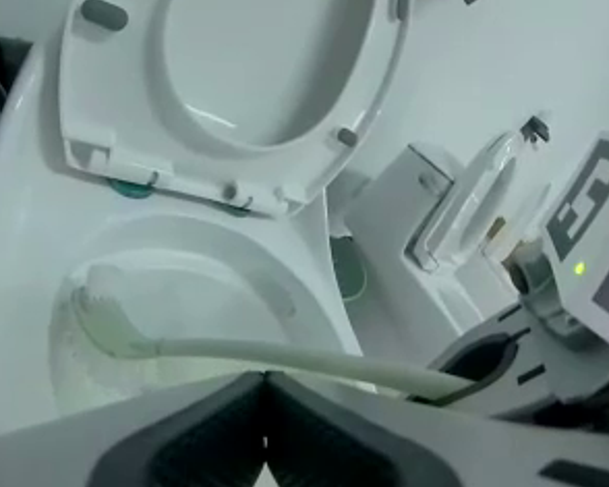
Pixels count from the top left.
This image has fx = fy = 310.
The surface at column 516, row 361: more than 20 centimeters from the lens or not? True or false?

False

